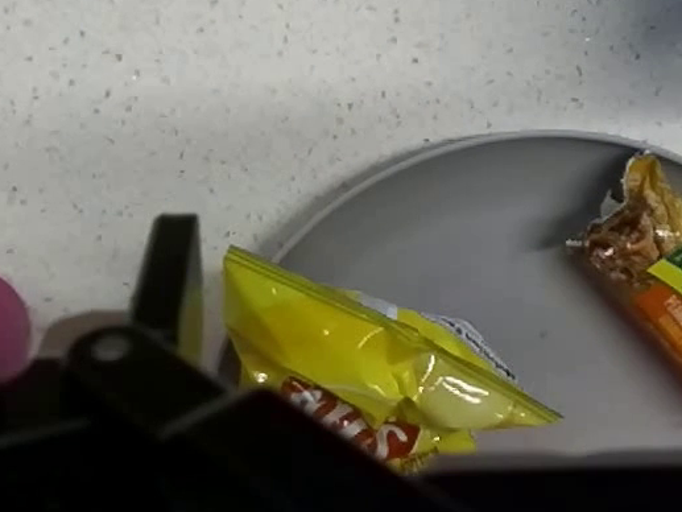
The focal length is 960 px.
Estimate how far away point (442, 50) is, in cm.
36.8
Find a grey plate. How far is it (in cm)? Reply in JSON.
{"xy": [443, 236], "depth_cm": 38.3}
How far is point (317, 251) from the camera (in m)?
0.37
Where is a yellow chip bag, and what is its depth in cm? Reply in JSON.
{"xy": [391, 371], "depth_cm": 33.2}
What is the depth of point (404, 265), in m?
0.39
